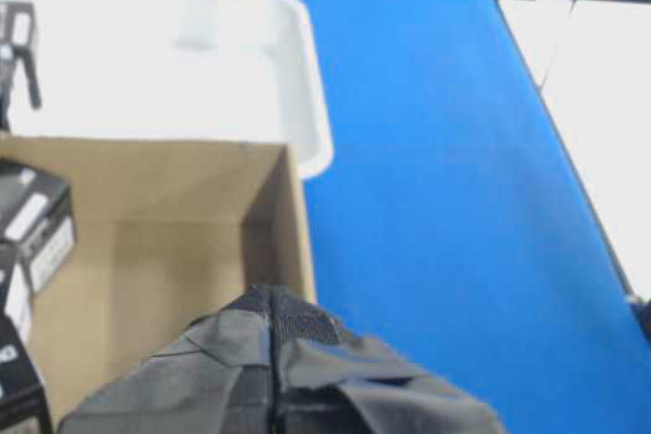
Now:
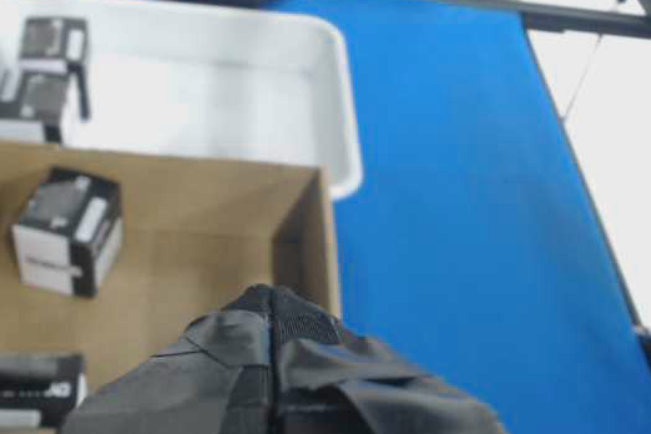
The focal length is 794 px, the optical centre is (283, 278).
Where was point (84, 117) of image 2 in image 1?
[34, 104]
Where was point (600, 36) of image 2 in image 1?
[574, 1]
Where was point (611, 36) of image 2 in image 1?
[586, 0]
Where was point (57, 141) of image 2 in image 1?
[4, 130]
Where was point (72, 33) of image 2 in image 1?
[18, 16]
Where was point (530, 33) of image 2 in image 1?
[501, 1]
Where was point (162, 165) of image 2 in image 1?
[116, 149]
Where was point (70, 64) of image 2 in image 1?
[16, 48]
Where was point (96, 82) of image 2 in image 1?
[47, 69]
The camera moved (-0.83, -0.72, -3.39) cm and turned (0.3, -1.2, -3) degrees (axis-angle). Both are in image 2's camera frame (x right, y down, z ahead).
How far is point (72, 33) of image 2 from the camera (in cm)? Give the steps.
In image 1: (18, 16)
Lens distortion: small
Corrected for the turn = (18, 16) rotated by (-0.3, 1.2, 3) degrees = (51, 9)
Parallax in y = 9 − 33 = -24 px
Pixels from centre = 9 − 278 = -269 px
Depth = (focal length × move down − pixels from centre × move ahead) ÷ parallax = (794 × (-0.72) − (-269) × (-3.39)) ÷ (-24) = (-571.68 − 911.91) ÷ (-24) = -1483.59 ÷ (-24) = 61.8 cm
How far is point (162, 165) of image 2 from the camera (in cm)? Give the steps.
In image 1: (116, 149)
Lens distortion: small
Corrected for the turn = (116, 149) rotated by (-0.3, 1.2, 3) degrees = (140, 146)
Parallax in x = 140 − 162 = -22 px
Pixels from centre = 140 − 283 = -143 px
Depth = (focal length × move right − pixels from centre × move ahead) ÷ parallax = (794 × (-0.83) − (-143) × (-3.39)) ÷ (-22) = (-659.02 − 484.77) ÷ (-22) = -1143.79 ÷ (-22) = 52.0 cm
